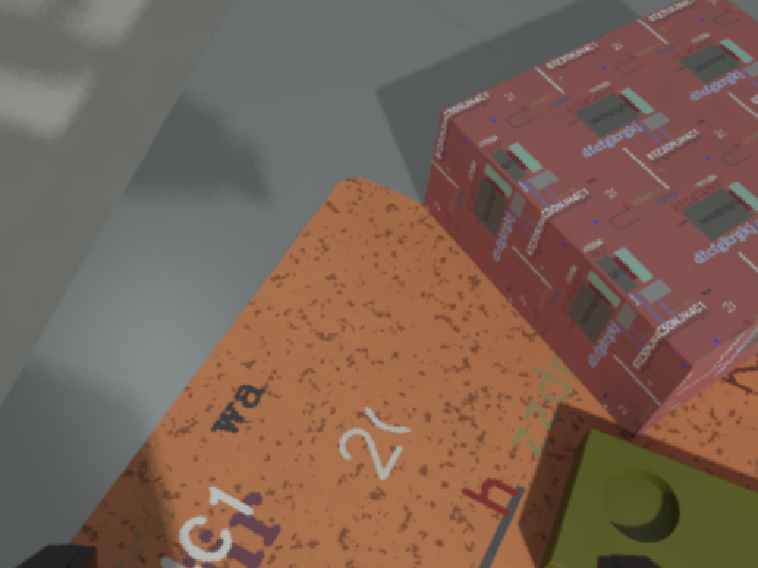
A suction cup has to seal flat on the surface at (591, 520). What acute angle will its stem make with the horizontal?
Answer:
about 90°
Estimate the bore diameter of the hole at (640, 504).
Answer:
about 27 millimetres
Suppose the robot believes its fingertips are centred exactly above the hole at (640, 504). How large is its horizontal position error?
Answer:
about 124 millimetres
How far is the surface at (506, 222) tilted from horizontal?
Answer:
about 90°
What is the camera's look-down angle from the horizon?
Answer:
about 55°
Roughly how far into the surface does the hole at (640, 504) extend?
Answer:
about 7 millimetres
